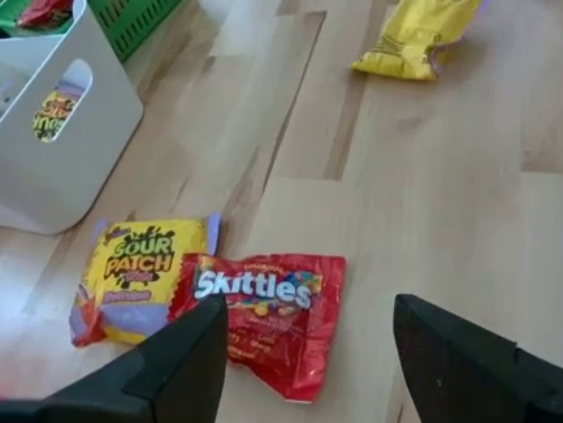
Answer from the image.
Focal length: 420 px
After rotating the picture a whole turn, is the yellow Sour Patch packet near (x=428, y=24) on the right or left of the red packet near (x=280, y=288)?
right
Which direction, right or left, must x grow across the image so that the yellow Sour Patch packet near (x=428, y=24) gets a larger x than the red packet near (x=280, y=288)?
right
